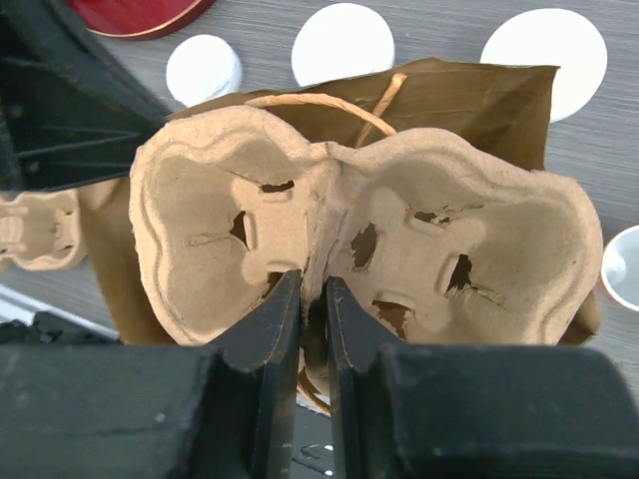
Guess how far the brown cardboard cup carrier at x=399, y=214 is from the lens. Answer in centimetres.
About 16.5 centimetres from the camera.

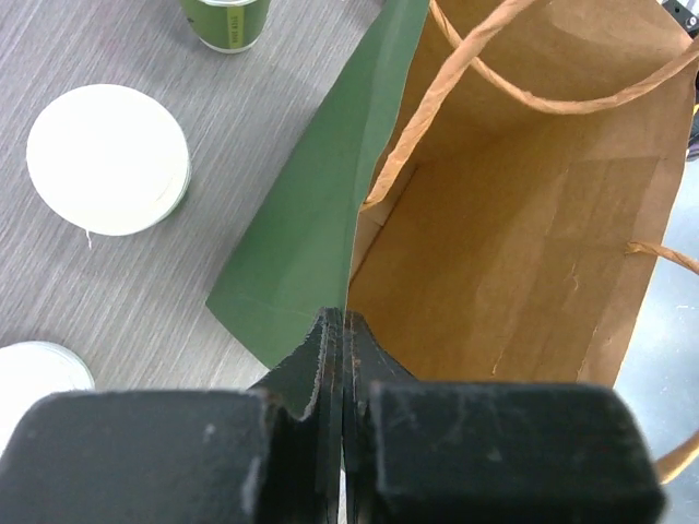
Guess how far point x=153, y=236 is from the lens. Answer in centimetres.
About 36.5 centimetres from the camera.

